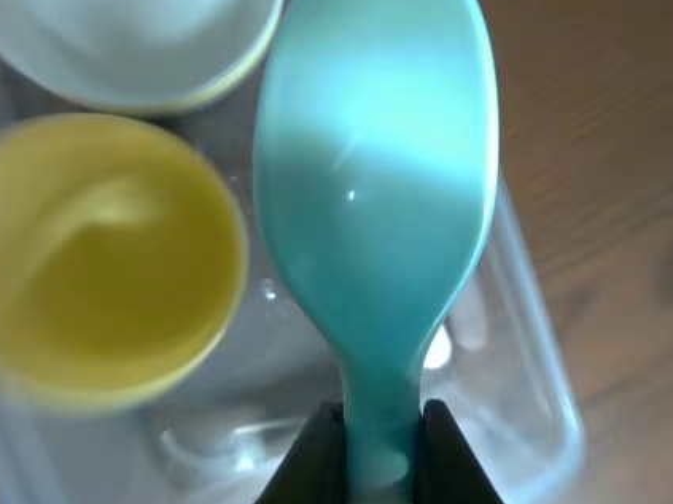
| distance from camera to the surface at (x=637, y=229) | 298 mm |
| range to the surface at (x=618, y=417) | 297 mm |
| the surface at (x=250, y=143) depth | 266 mm |
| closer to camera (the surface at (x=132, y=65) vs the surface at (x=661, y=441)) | the surface at (x=132, y=65) |
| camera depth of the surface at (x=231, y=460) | 268 mm |
